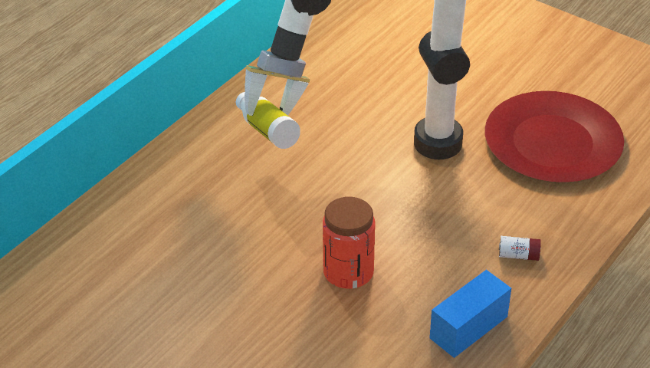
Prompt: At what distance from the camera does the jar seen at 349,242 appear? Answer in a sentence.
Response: The camera is 179 cm from the jar seen at 349,242.

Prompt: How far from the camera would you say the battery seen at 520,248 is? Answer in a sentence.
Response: The depth is 189 cm.

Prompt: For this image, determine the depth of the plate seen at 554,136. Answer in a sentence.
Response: It's about 211 cm away.

